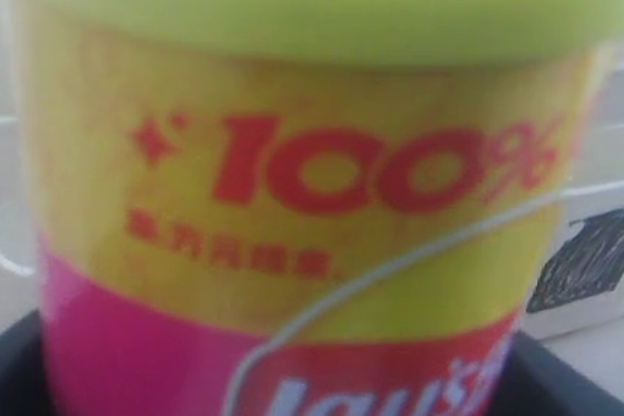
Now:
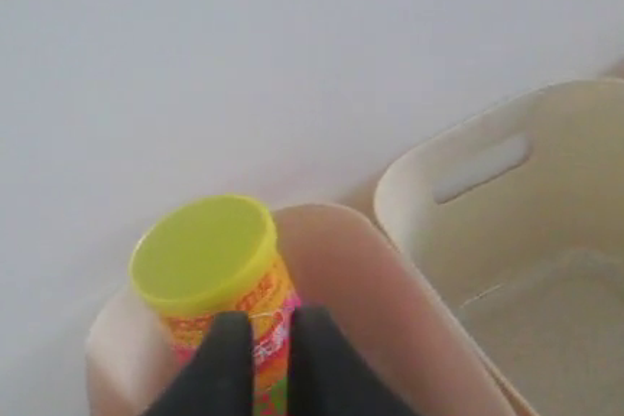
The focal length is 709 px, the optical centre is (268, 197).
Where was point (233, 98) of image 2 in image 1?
out of view
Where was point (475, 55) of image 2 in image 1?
out of view
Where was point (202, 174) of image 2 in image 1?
out of view
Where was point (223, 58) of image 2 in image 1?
out of view
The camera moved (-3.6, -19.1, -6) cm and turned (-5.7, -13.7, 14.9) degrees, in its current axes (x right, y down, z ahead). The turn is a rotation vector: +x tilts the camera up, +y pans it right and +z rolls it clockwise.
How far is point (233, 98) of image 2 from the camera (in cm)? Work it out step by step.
Same point in image 1: out of view, so can't triangulate
Estimated depth ~ 39.9 cm
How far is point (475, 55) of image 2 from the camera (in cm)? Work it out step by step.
Same point in image 1: out of view, so can't triangulate
Estimated depth ~ 43.3 cm
